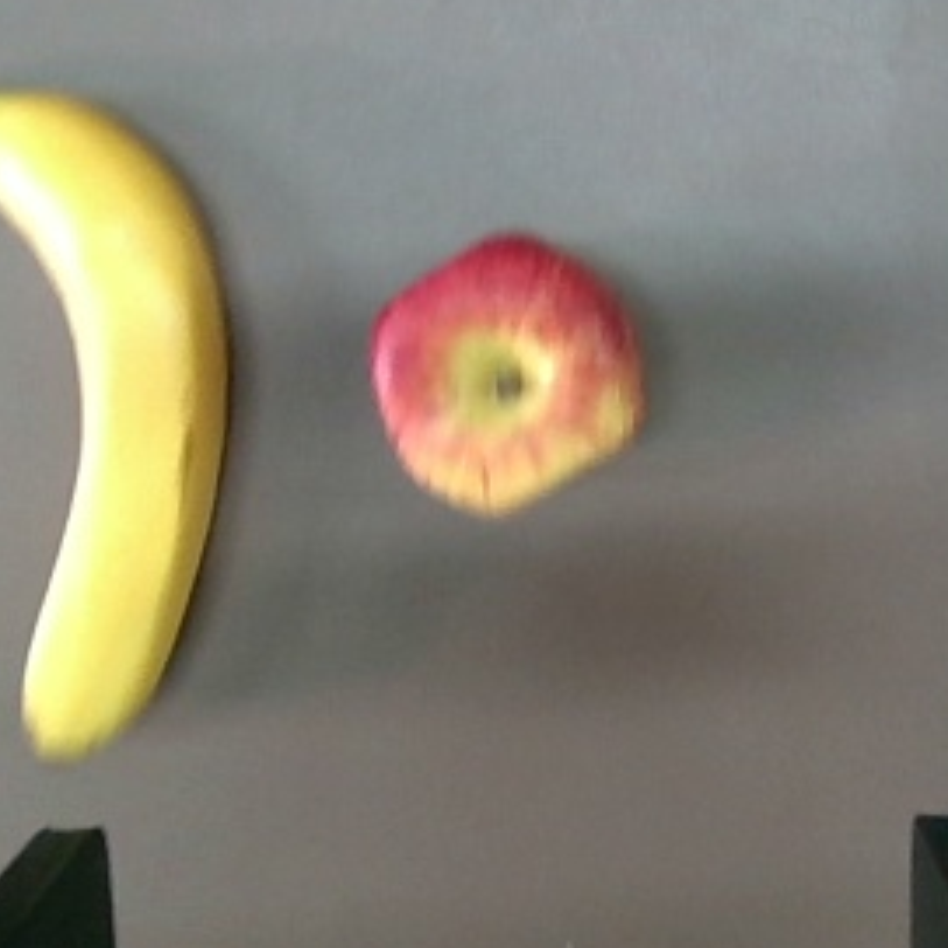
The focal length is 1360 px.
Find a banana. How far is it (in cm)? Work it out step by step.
Position in the image: (78, 183)
Edge pixels: (25, 89), (160, 668)
Span in the image = sqrt((160 - 25)^2 + (668 - 89)^2) = 595 px
Physical span ≈ 16.3 cm
Depth = focal length * physical span / span in the image = 1360 * 16.3 / 595 = 37.3 cm
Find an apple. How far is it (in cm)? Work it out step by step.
Position in the image: (505, 358)
Edge pixels: (388, 439), (621, 304)
Span in the image = sqrt((621 - 388)^2 + (439 - 304)^2) = 269 px
Physical span ≈ 7.0 cm
Depth = focal length * physical span / span in the image = 1360 * 7.0 / 269 = 35.4 cm
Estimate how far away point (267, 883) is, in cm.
41.2
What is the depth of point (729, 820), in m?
0.405
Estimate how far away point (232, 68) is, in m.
0.376
